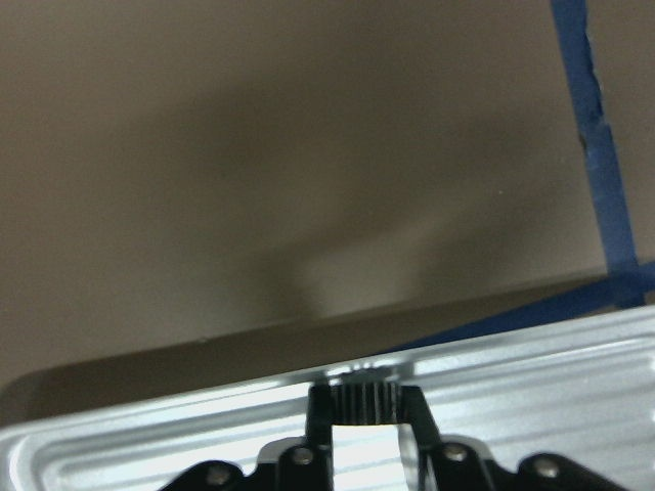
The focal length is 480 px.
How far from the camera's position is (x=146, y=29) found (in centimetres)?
13.6

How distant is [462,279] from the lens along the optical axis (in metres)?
0.153

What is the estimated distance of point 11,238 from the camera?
0.484ft

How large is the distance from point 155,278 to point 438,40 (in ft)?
0.369

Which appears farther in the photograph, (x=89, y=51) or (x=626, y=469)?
(x=626, y=469)

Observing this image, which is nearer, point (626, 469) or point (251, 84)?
point (251, 84)

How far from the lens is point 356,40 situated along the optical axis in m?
0.138

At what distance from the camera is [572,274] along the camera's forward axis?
0.153m

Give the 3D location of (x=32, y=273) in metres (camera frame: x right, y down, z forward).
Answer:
(-0.094, 0.009, 0.150)

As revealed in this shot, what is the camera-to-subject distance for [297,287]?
0.152 metres

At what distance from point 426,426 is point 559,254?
71 millimetres

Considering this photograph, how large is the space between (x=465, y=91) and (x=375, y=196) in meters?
0.041

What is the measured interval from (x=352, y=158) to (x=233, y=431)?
3.88 inches

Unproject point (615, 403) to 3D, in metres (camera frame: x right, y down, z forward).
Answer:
(0.098, 0.054, 0.162)

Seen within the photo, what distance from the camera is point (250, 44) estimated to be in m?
0.138

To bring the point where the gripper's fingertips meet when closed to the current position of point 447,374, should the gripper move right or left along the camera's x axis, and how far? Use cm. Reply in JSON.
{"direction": "right", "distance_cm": 2.7}

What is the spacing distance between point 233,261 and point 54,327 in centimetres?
6.3

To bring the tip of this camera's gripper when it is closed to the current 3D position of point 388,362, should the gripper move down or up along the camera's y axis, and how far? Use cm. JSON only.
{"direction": "up", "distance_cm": 2.1}

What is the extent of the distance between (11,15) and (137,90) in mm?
40

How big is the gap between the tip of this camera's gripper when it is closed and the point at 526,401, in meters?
0.055

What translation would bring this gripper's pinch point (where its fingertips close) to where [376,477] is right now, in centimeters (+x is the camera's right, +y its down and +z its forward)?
(0.4, 2.1, 0.2)

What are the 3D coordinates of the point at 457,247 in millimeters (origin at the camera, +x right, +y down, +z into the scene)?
(41, 0, 151)

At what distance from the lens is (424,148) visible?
0.474ft

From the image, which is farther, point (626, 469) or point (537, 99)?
point (626, 469)

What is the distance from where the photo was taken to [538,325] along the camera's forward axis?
0.486 ft
